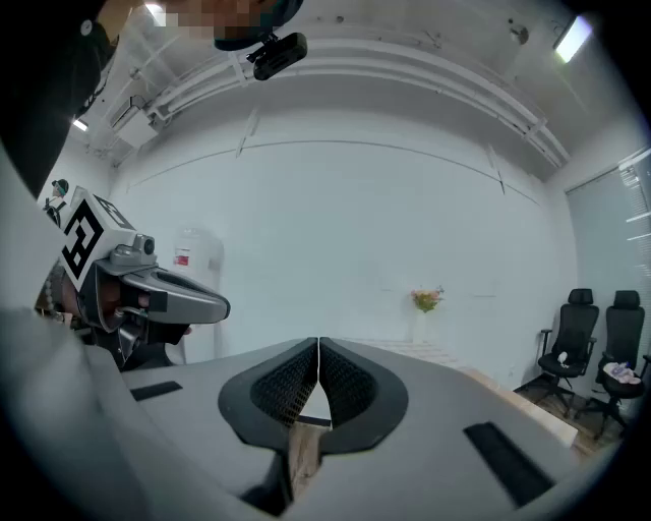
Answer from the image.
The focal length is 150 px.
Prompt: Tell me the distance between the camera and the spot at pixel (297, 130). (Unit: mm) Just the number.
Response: 1029

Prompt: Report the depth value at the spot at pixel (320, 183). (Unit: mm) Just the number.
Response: 977

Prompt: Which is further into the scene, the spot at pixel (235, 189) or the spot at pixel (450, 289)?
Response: spot at pixel (235, 189)

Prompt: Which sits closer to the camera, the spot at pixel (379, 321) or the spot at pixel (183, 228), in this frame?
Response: spot at pixel (379, 321)

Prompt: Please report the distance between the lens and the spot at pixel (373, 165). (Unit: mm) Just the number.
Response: 951

